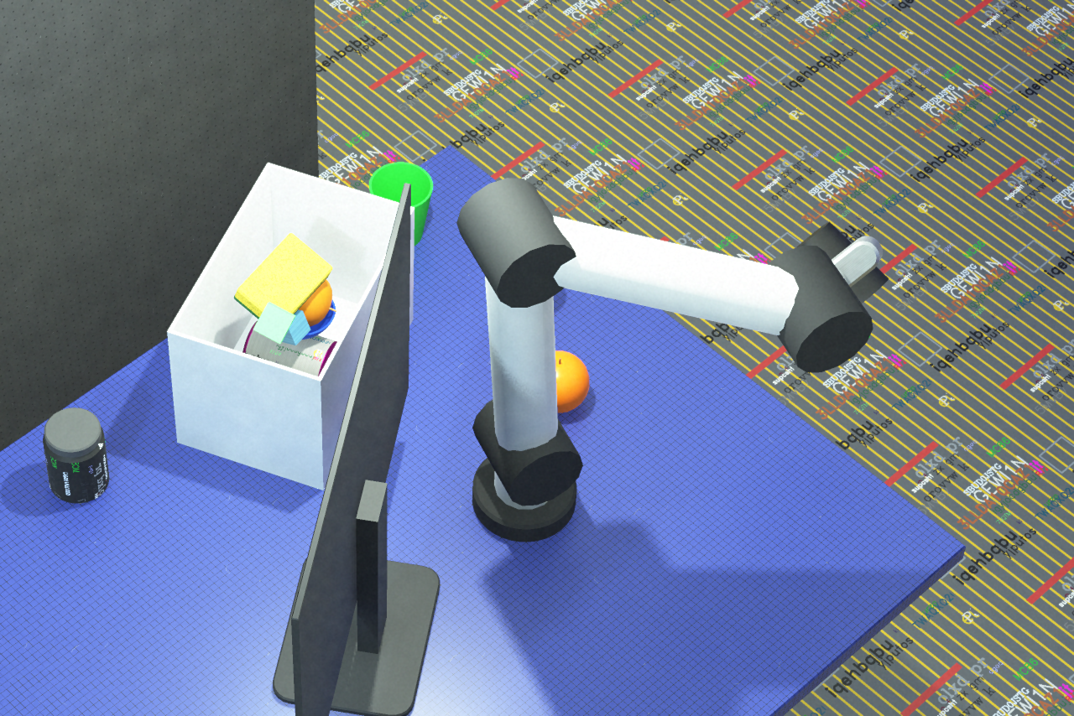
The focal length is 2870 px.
In this picture, how far from the camera is the monitor near (347, 569)?
A) 2.05 m B) 1.30 m C) 3.22 m

C

Tell me the distance from the viewpoint to the sponge near (284, 278).
A) 9.76 m B) 6.97 m C) 4.98 m D) 3.55 m

D

Tell me the distance between the jar near (75, 455) and the sponge near (284, 278).
A) 0.34 m B) 0.09 m C) 0.05 m D) 0.18 m

A

Compute the norm of the vector from the block near (274, 322) to the monitor near (347, 569).
A) 0.17 m B) 0.41 m C) 0.26 m D) 0.11 m

B

